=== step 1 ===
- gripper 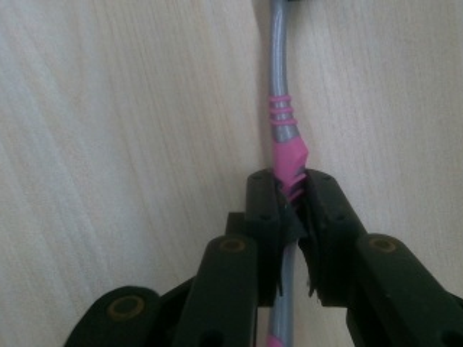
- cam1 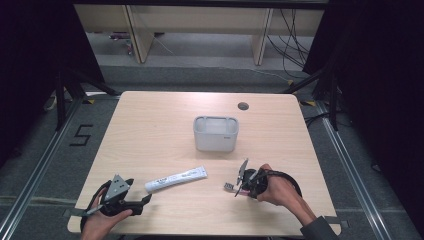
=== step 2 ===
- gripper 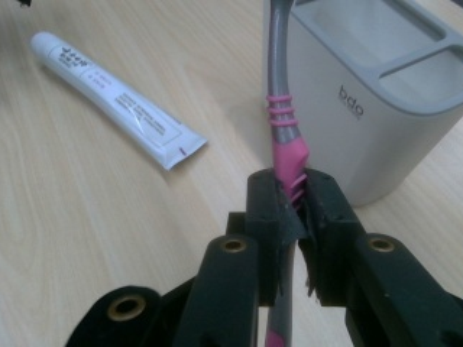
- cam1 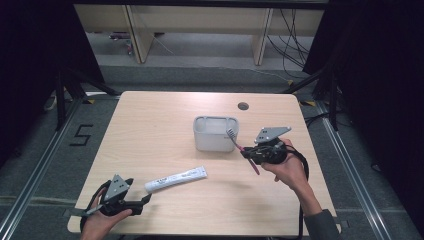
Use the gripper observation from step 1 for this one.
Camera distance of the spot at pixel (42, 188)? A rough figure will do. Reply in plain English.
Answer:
12cm, roughly.
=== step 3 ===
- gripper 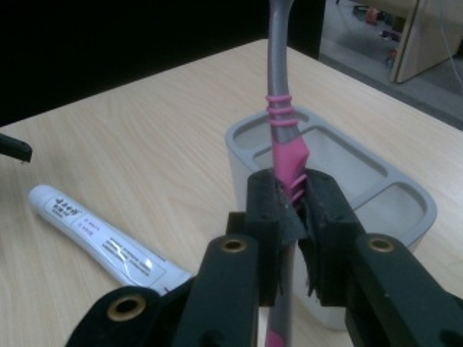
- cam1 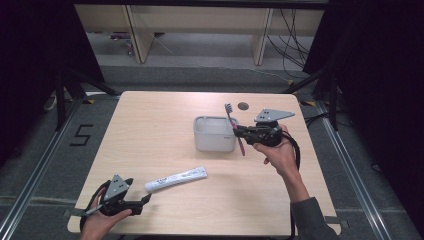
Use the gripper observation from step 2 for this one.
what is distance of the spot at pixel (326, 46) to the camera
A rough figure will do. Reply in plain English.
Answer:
17cm, roughly.
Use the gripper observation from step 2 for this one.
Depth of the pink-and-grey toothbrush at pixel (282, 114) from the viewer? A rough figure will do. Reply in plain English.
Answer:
11cm or so.
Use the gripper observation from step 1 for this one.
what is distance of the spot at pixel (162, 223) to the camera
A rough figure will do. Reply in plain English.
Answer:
The depth is 12cm.
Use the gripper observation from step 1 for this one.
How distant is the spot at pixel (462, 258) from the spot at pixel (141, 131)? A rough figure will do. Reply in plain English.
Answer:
I'd say 14cm.
